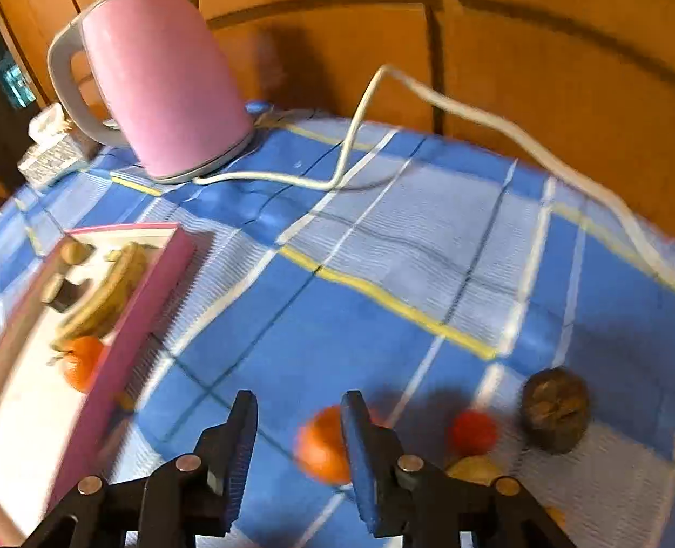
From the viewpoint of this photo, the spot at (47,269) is 25.3 cm away.
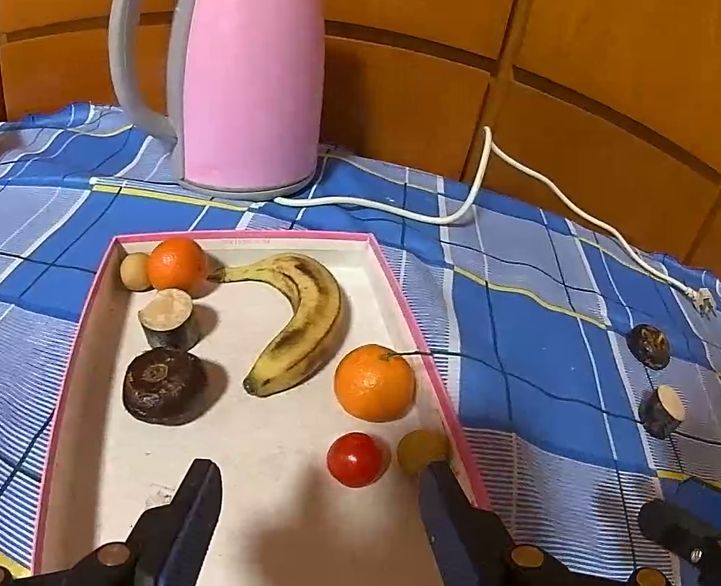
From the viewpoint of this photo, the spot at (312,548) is 16.7 cm away.
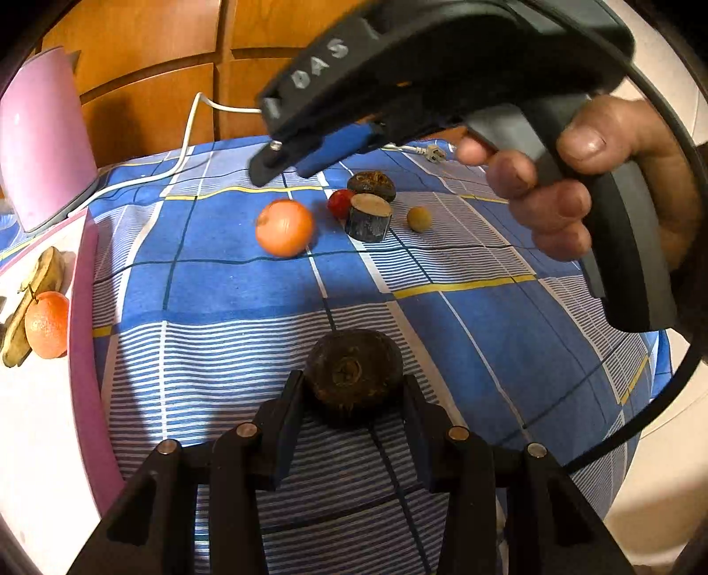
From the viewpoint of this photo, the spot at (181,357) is 11.2 cm away.
